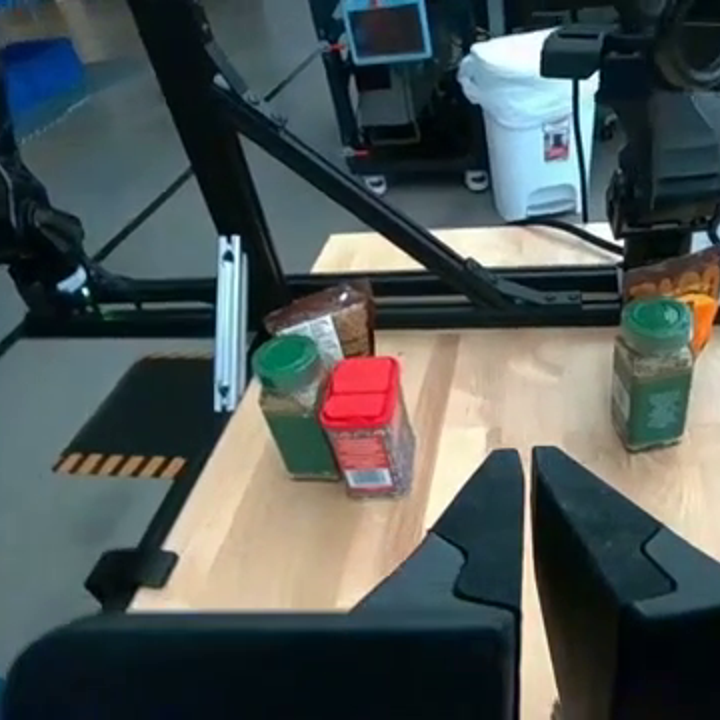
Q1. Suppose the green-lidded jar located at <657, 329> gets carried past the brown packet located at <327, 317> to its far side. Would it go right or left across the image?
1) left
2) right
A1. 1

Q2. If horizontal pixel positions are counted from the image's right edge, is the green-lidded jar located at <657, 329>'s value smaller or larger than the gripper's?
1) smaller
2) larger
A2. 1

